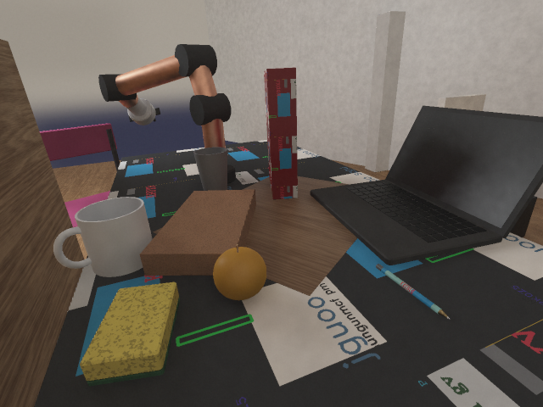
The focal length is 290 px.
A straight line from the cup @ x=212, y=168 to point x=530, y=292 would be 0.574 m long.
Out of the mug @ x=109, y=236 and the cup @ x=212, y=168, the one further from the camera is the cup.
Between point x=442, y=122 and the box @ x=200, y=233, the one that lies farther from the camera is point x=442, y=122.
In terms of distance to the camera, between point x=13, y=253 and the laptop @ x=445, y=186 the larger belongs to point x=13, y=253.
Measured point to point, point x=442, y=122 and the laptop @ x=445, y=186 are 0.146 m apart.
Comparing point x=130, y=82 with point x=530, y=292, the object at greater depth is point x=130, y=82.
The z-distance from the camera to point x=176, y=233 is 0.461 m.
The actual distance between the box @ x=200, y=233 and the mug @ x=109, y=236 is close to 0.124 m.
